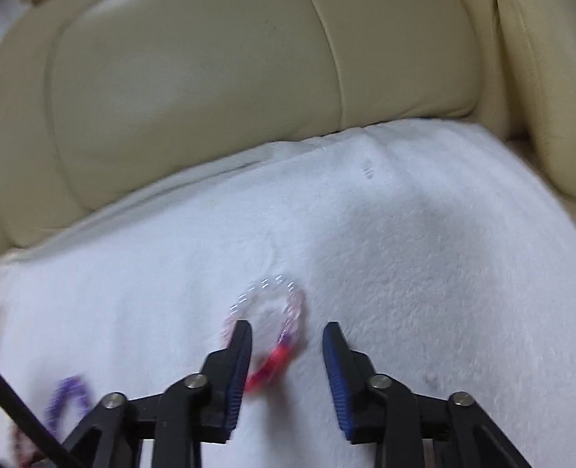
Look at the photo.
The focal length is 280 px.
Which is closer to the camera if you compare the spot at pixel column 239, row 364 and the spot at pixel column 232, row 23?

The spot at pixel column 239, row 364.

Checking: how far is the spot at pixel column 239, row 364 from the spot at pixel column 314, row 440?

56 millimetres.

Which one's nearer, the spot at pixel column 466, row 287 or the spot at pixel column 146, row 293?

The spot at pixel column 466, row 287.

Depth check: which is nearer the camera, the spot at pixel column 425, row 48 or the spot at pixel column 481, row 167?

The spot at pixel column 481, row 167.

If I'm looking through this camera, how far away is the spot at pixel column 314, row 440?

101 millimetres.

